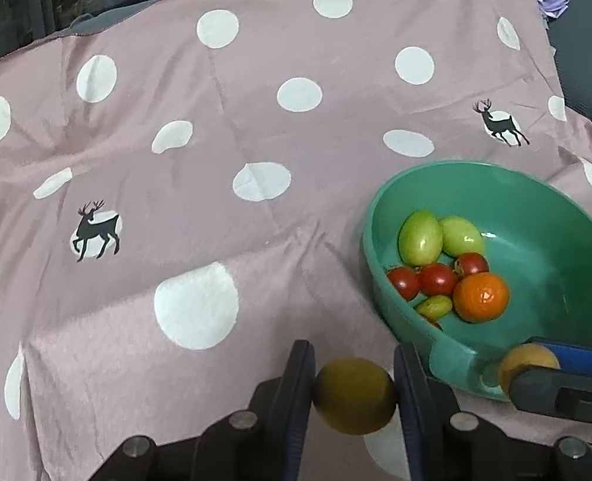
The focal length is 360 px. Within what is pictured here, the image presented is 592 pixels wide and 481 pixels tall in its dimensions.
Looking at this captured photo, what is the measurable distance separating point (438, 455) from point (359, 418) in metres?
0.04

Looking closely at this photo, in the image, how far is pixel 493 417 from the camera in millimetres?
194

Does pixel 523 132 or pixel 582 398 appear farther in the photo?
pixel 523 132

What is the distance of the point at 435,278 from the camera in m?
0.27

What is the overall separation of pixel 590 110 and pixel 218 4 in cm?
71.1

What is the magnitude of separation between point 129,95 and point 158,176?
0.564ft

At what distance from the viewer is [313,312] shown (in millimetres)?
261

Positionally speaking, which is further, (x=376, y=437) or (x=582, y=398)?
(x=376, y=437)

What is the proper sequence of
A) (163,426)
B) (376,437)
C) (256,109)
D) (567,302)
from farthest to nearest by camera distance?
(256,109) > (567,302) > (163,426) > (376,437)

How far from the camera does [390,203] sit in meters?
0.28

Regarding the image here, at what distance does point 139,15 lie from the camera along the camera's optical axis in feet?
1.49

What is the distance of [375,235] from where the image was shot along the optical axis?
261 millimetres

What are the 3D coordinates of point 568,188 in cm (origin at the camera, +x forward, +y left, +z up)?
(39.3, -37.2, 7.9)

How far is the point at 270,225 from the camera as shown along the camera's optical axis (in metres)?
0.36

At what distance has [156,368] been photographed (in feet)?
0.82

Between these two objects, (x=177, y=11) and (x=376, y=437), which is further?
(x=177, y=11)

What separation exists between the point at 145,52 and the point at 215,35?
0.12m

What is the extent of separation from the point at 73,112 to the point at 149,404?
1.474 ft

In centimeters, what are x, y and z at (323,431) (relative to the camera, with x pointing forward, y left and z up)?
(20.8, -1.4, -12.2)

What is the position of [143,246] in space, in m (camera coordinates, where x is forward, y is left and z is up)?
(0.346, 0.156, -0.005)

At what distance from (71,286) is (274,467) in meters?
0.32

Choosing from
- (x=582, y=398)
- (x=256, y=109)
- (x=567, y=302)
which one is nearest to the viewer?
(x=582, y=398)

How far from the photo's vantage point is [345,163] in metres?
0.43
